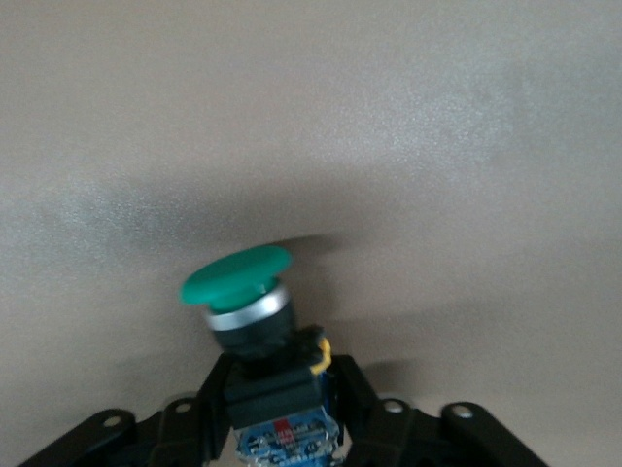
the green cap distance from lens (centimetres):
12.2
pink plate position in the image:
not in frame
